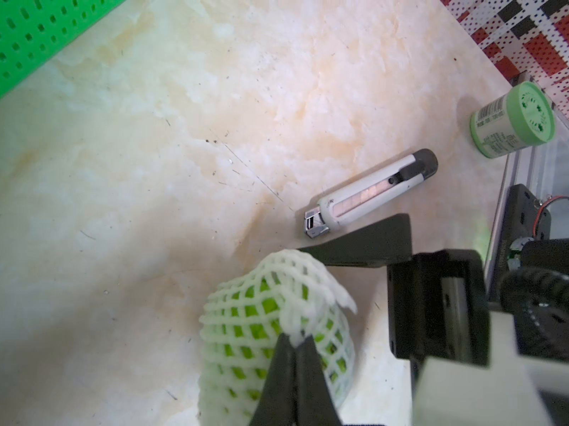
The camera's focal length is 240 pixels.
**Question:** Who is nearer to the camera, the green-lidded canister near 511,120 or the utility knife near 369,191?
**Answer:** the utility knife

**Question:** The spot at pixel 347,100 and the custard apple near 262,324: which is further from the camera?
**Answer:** the spot at pixel 347,100

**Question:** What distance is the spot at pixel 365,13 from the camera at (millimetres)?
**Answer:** 256 mm

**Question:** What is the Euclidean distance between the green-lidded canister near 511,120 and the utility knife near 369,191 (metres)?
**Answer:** 0.19 m

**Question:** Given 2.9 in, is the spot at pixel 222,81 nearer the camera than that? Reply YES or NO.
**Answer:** NO

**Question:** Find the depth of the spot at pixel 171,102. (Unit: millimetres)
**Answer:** 170 mm

